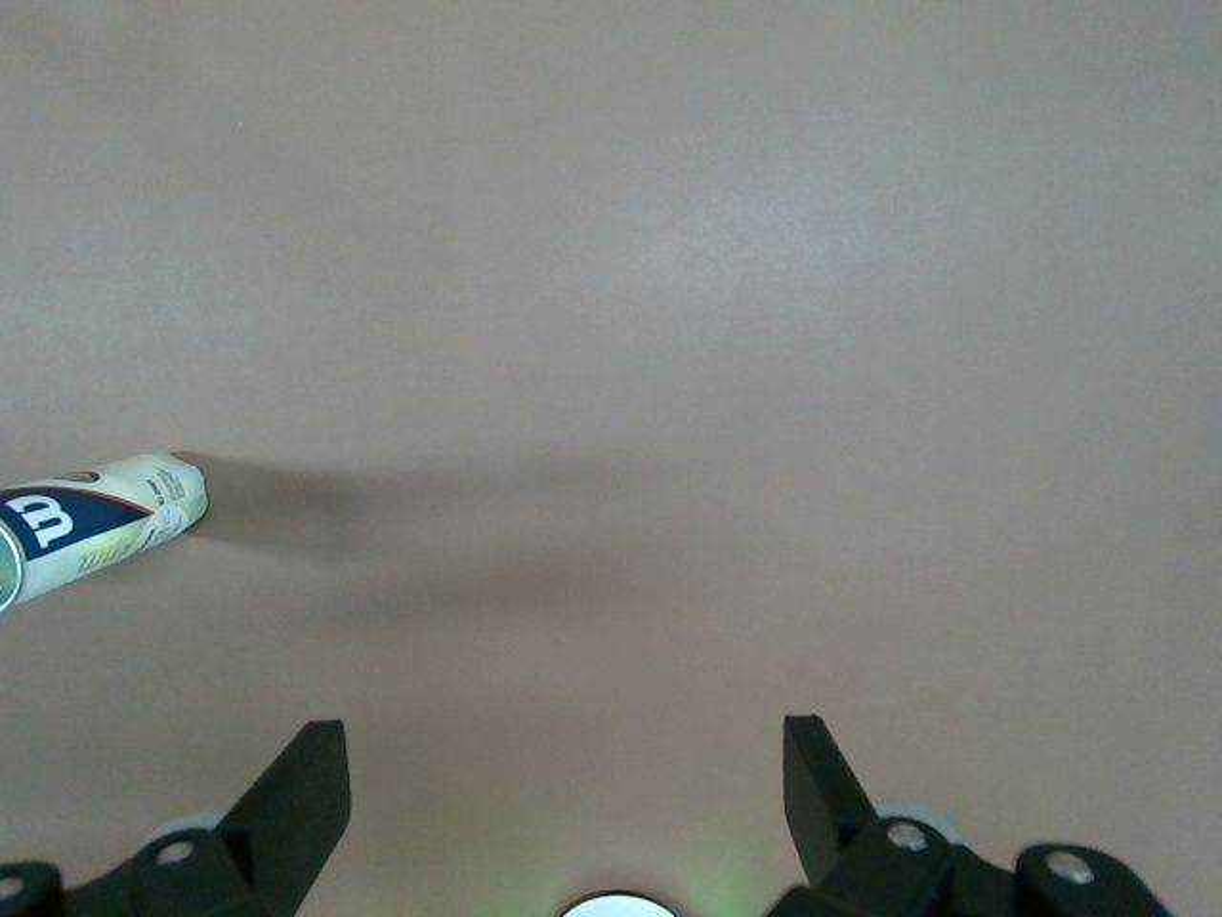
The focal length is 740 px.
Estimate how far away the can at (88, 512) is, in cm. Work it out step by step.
Actual size ≈ 7.0 cm
Endpoints: (72, 472), (110, 562)
Size in pixels = √((110 - 72)² + (562 - 472)²) = 98 px
Depth = focal length × actual size / size in pixels = 740 × 7.0 / 98 = 52.9 cm
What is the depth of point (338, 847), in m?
0.700
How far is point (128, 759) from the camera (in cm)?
69.4
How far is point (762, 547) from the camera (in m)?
0.638
